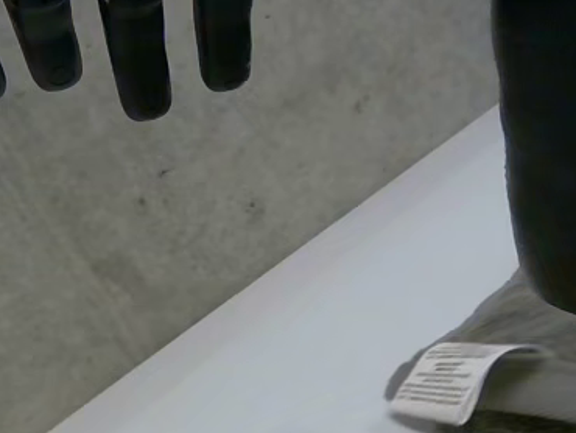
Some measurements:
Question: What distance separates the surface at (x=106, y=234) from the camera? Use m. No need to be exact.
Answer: 0.67 m

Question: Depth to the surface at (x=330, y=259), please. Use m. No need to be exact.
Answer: 0.65 m

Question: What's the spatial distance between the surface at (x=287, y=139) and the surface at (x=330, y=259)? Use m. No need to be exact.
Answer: 0.20 m

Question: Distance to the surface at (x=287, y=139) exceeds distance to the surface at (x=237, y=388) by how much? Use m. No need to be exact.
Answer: 0.32 m

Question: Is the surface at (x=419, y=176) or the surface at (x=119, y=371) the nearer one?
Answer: the surface at (x=119, y=371)

